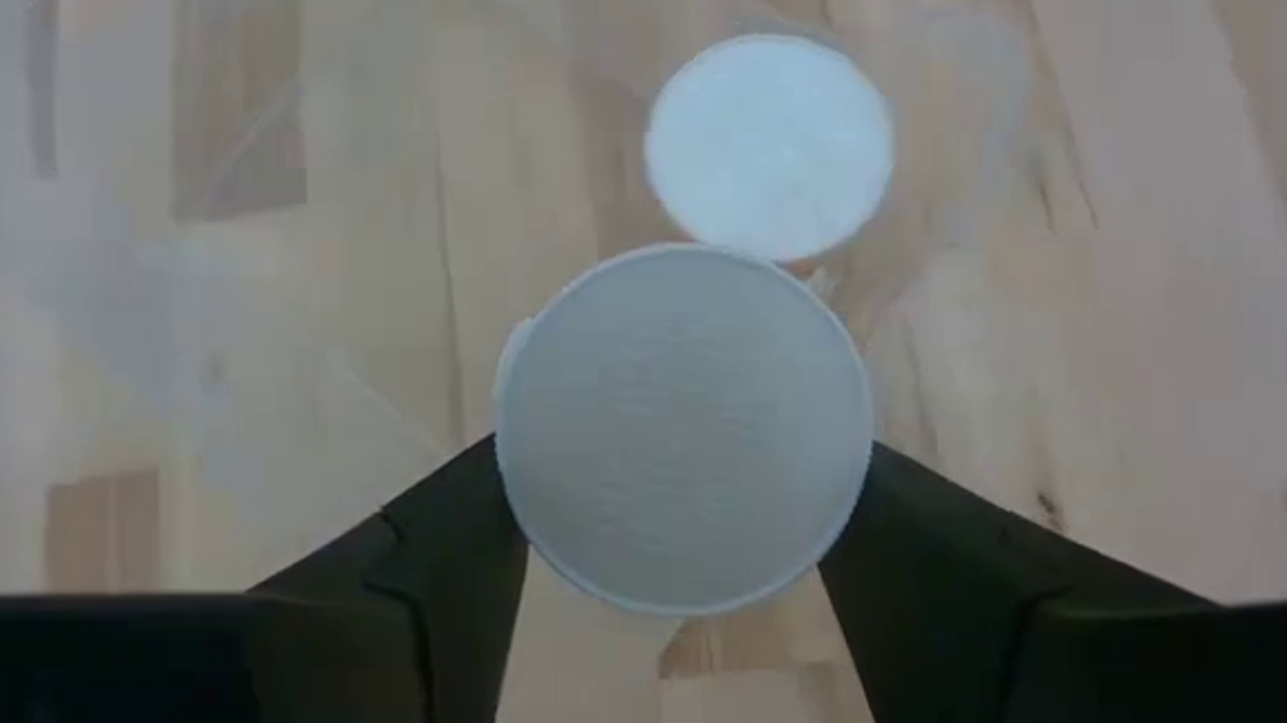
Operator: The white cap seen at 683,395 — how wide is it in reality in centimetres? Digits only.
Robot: 4.4
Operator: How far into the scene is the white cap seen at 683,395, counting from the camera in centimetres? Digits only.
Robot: 8.6
